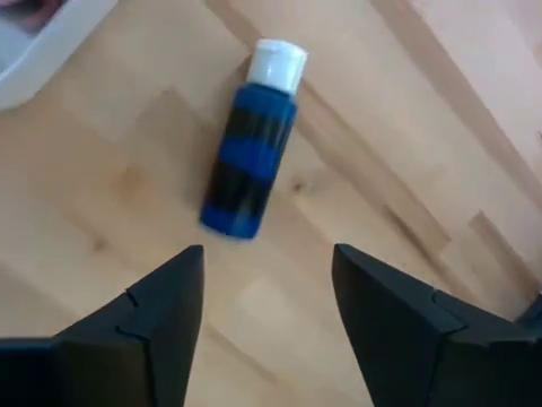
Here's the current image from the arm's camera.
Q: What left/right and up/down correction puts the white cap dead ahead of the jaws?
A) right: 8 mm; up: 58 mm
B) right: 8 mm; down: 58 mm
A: A) right: 8 mm; up: 58 mm
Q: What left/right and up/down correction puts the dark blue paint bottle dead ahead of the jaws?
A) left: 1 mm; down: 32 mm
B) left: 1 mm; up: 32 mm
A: B) left: 1 mm; up: 32 mm
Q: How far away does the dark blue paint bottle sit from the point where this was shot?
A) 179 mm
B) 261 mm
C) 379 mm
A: A) 179 mm
